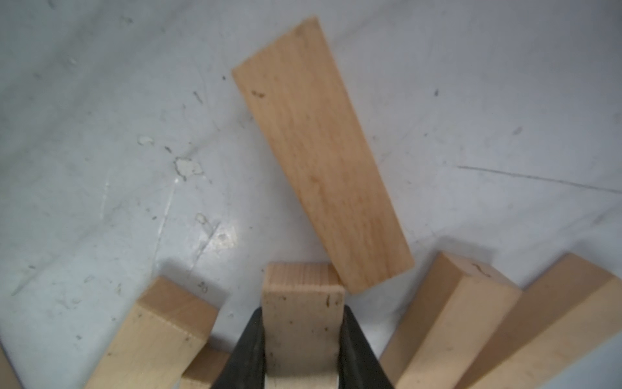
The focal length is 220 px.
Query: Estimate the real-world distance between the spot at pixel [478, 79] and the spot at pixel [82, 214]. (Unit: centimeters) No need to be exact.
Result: Roughly 14 centimeters.
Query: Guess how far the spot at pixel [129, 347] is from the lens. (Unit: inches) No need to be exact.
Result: Maybe 3 inches.
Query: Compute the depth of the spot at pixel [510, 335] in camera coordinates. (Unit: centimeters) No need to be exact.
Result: Close to 9 centimeters.
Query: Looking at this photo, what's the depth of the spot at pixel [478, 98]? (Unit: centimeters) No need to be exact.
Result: Depth: 7 centimeters.
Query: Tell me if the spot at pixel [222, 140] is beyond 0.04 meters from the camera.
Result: yes
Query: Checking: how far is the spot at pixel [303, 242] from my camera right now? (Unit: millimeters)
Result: 85 millimeters or so.
